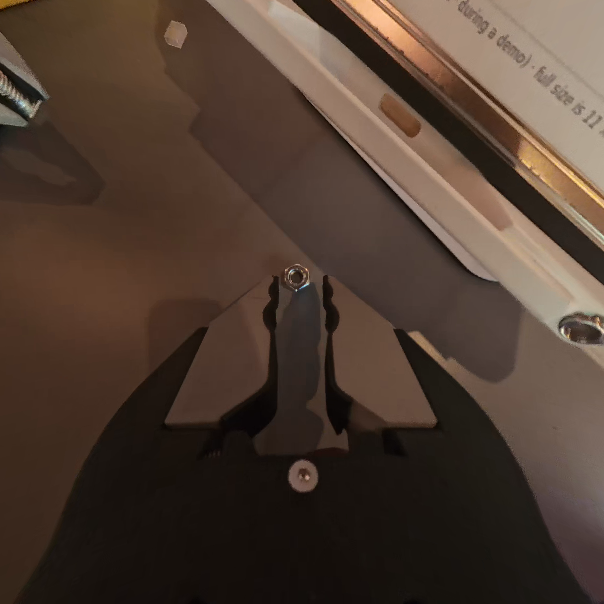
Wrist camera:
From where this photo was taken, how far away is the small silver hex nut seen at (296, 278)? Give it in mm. 165
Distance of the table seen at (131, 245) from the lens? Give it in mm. 179
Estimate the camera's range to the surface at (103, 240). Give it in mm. 179
